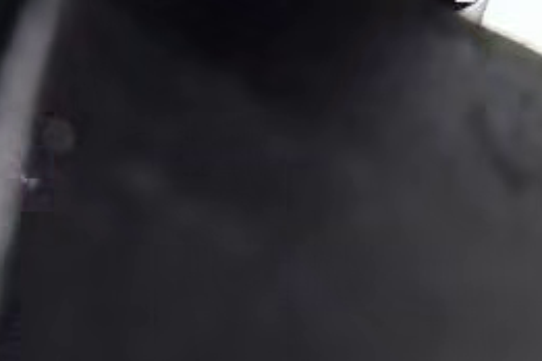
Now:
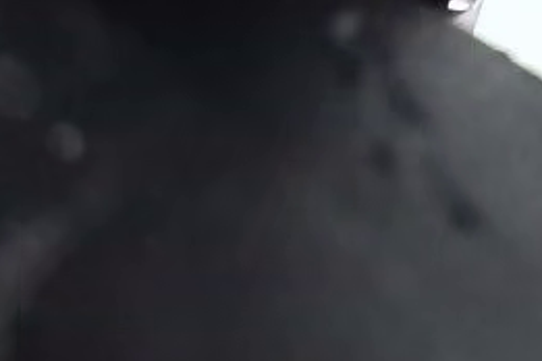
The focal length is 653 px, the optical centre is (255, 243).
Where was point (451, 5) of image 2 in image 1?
on the gripper
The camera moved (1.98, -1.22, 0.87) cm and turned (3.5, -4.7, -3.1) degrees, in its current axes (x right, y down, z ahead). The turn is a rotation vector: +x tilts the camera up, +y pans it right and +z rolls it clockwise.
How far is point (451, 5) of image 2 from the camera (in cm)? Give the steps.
In image 1: it moves with the camera, so can't triangulate
Estimated depth ≈ 10.0 cm
